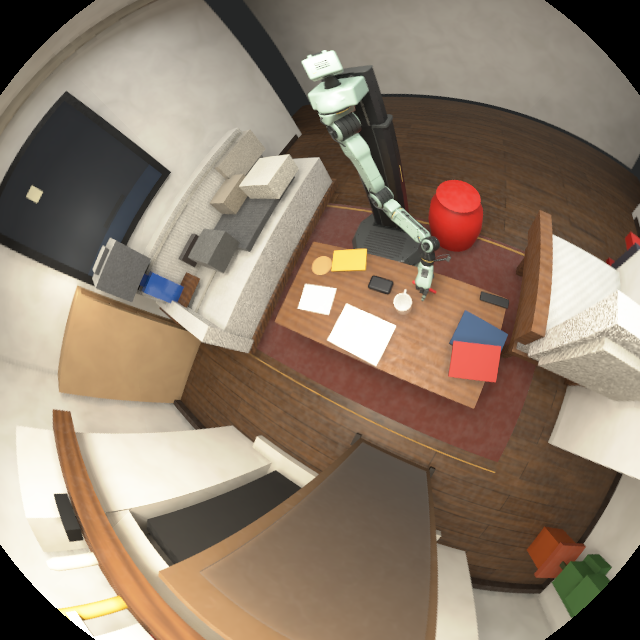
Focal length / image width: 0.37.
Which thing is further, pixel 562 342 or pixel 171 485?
pixel 171 485

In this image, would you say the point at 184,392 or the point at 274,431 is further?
the point at 184,392

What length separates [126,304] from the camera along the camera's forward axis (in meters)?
1.77

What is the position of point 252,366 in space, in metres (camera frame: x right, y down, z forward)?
(-0.615, 0.423, 2.059)

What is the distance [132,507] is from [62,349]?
1.60 metres

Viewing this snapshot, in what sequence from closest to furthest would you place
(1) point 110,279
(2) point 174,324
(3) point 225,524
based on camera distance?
(3) point 225,524
(1) point 110,279
(2) point 174,324

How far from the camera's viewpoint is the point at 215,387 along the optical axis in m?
2.17

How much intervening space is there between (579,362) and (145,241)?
3.12 meters

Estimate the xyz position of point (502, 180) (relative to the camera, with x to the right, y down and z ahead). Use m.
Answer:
(1.808, -1.382, 1.543)

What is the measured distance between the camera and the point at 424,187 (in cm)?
185.5

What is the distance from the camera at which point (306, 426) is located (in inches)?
67.83

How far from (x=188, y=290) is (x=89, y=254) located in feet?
3.48

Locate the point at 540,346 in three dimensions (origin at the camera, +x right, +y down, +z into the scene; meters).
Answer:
(0.972, 0.117, 0.711)

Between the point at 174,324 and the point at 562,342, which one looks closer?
the point at 562,342

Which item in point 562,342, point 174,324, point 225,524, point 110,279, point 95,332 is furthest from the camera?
point 174,324

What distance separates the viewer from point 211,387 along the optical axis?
2.20m

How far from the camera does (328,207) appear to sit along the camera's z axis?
2.18 m

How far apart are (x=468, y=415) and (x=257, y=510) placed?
4.871 ft

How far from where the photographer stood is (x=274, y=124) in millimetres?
2410

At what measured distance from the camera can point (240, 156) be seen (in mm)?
1778

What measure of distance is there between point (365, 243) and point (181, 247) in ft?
5.12

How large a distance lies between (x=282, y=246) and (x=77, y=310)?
183.7 cm

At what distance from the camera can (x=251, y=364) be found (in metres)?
2.07
